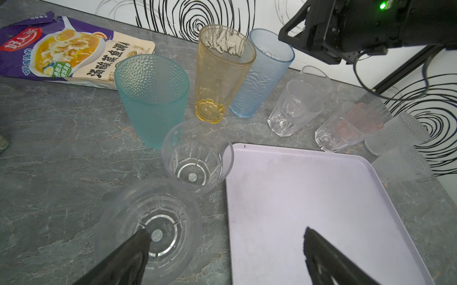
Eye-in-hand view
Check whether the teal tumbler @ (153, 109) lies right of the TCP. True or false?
False
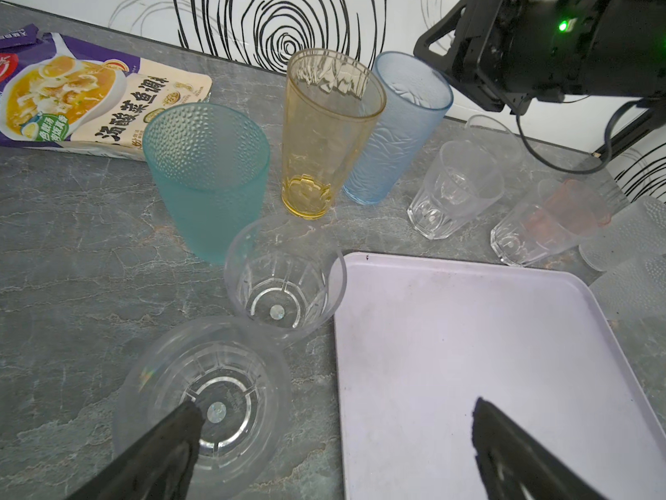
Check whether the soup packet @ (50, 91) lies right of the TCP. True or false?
False
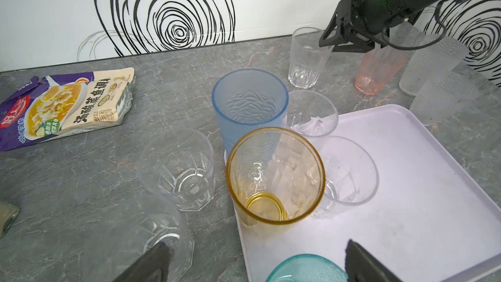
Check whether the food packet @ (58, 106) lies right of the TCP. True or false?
False
